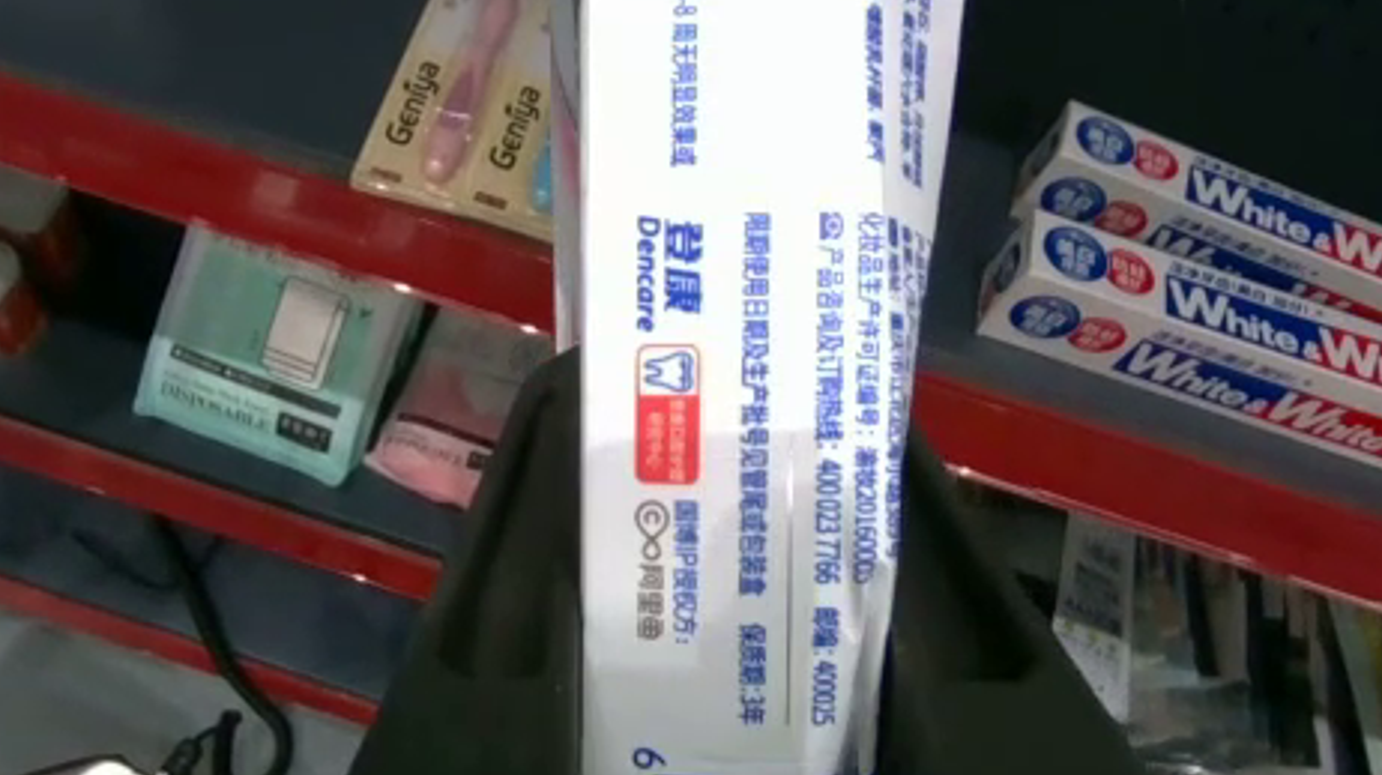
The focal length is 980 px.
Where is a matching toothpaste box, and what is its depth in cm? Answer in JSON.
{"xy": [1329, 378], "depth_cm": 36.9}
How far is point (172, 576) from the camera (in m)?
1.10
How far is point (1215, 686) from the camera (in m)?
0.74
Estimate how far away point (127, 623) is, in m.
1.10
